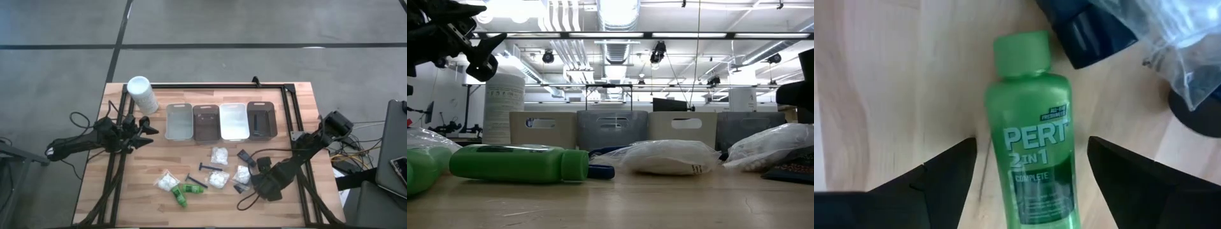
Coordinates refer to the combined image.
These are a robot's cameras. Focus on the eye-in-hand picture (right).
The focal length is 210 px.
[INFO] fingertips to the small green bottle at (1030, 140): 1.3 in
